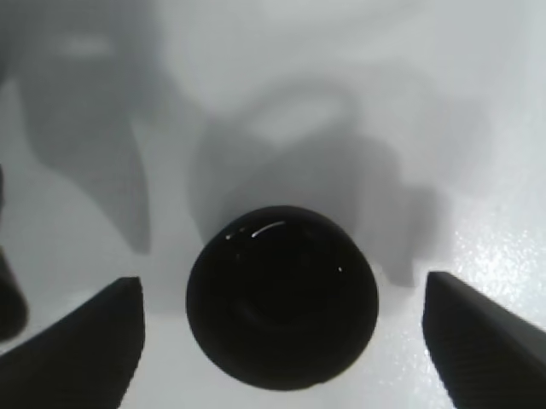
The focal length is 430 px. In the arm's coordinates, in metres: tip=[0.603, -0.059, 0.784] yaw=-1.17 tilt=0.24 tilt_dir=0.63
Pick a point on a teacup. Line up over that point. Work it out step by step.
Teacup: at (281, 294)
Going straight down, the gripper lands at: (276, 263)
Offset right in the image ≈ 0.002 m
Offset up in the image ≈ -0.012 m
Image right, in the arm's axes = (cos(yaw), sin(yaw)) = (cos(-1.17), sin(-1.17)) = (0.390, -0.921)
Image up, in the arm's axes = (-sin(yaw), cos(yaw)) = (0.921, 0.390)
Move = offset right * image right + offset up * image up = 0.002 * (0.390, -0.921) + (-0.012) * (0.921, 0.390) = (-0.010, -0.007) m
New position = tip + move = (0.603, -0.059) + (-0.010, -0.007) = (0.593, -0.066) m
Length of the move = sqrt((-0.010)^2 + (-0.007)^2) = 0.012 m
Lined up before moving (within 0.02 m)? 0.012 < 0.02, so yes
